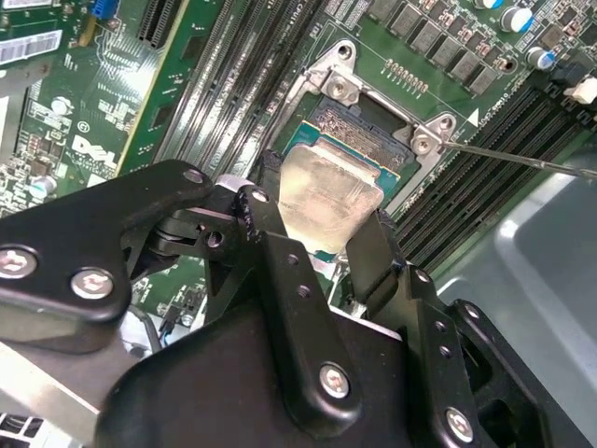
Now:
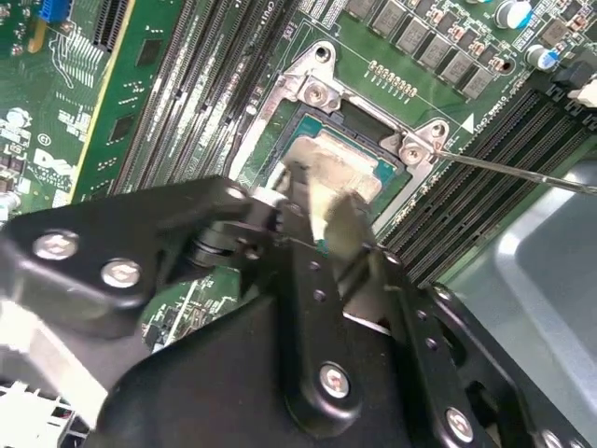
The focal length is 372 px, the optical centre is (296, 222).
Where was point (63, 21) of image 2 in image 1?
[110, 18]
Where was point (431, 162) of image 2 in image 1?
[439, 153]
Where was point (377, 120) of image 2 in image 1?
[391, 113]
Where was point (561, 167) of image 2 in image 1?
[557, 158]
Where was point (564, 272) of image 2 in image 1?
[558, 253]
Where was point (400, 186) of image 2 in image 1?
[410, 174]
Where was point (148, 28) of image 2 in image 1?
[194, 26]
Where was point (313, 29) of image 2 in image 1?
[337, 29]
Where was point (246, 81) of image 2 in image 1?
[274, 76]
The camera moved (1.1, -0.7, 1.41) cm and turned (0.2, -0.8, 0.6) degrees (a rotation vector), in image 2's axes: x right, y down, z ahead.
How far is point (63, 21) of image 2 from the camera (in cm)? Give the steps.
In image 1: (110, 18)
Lens distortion: small
Corrected for the turn = (110, 18) rotated by (-0.2, 0.8, -0.6) degrees = (115, 23)
Shift in x = 115 - 63 = 52 px
Pixels from centre = 115 - 296 = -181 px
Depth = (focal length × move right - pixels from centre × move ahead) / shift = (372 × 1.1 - (-181) × 1.41) / 52 = (409.2 - (-255.21)) / 52 = 664.41 / 52 = 12.8 cm
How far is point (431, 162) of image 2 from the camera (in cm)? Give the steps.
In image 1: (439, 153)
Lens distortion: small
Corrected for the turn = (439, 153) rotated by (-0.2, 0.8, -0.6) degrees = (444, 152)
Shift in x = 444 - 431 = 13 px
Pixels from centre = 444 - 296 = 148 px
Depth = (focal length × move right - pixels from centre × move ahead) / shift = (372 × 1.1 - 148 × 1.41) / 13 = (409.2 - 208.68) / 13 = 200.52 / 13 = 15.4 cm
